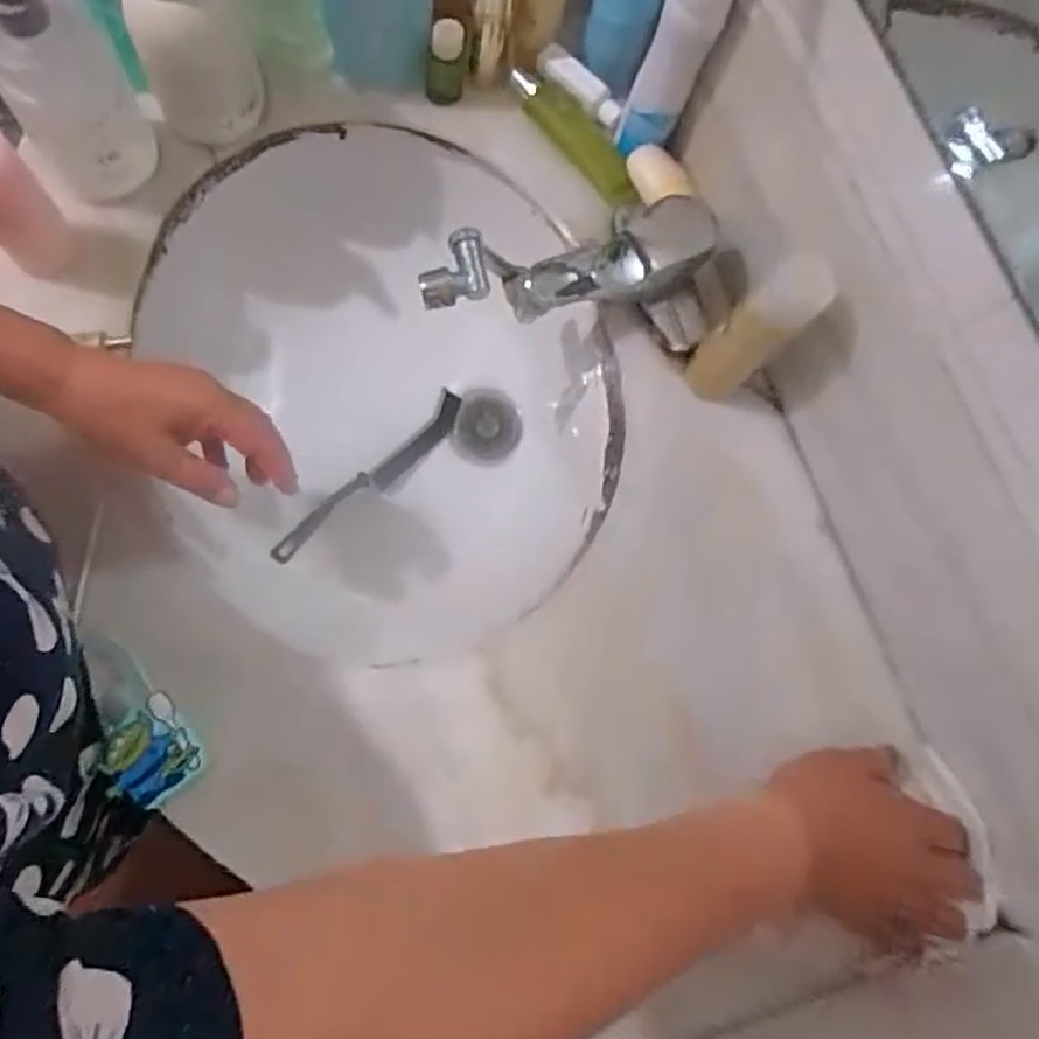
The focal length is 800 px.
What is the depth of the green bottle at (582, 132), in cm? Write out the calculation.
Edge pixels: (517, 69), (636, 202)
Real size ≈ 13.4 cm
Size in the image = √((636 − 517)² + (202 − 69)²) = 178 px
Distance = focal length × real size ÷ size in the image = 800 × 13.4 ÷ 178 = 60.2 cm
